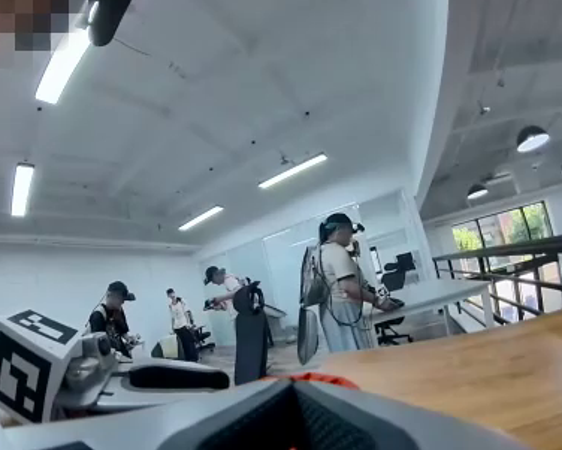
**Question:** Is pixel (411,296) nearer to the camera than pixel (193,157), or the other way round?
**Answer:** pixel (411,296)

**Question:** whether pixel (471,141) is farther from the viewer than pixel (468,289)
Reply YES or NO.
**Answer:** YES

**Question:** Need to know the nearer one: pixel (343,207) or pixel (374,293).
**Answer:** pixel (374,293)

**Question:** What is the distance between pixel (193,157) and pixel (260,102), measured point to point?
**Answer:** 155 centimeters

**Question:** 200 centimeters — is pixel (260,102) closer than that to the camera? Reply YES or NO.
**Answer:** NO

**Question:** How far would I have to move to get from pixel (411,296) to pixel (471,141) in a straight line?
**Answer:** 431 centimeters

